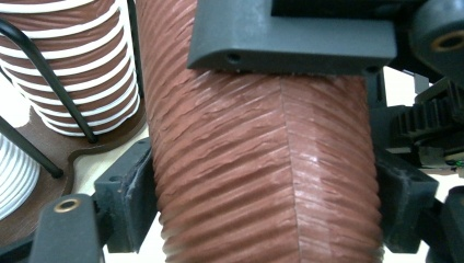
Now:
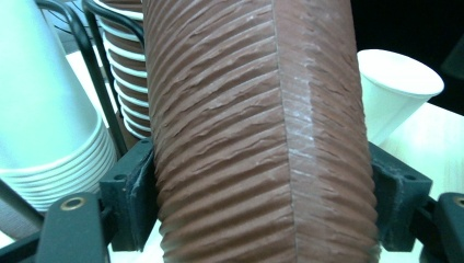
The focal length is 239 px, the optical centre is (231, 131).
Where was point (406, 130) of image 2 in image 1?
hidden
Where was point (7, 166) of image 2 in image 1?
out of view
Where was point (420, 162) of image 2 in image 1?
hidden
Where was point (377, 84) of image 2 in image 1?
hidden
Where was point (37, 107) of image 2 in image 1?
out of view
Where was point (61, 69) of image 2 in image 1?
out of view
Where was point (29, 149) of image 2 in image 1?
out of view
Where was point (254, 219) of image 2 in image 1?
moved
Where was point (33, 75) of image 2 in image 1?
out of view
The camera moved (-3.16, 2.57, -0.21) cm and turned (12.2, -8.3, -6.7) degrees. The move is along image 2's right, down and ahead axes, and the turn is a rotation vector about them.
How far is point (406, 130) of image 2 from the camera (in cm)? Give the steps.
In image 1: hidden, so can't triangulate
Estimated depth: about 29.5 cm
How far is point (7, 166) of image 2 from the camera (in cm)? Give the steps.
In image 1: out of view, so can't triangulate
Estimated depth: about 13.4 cm
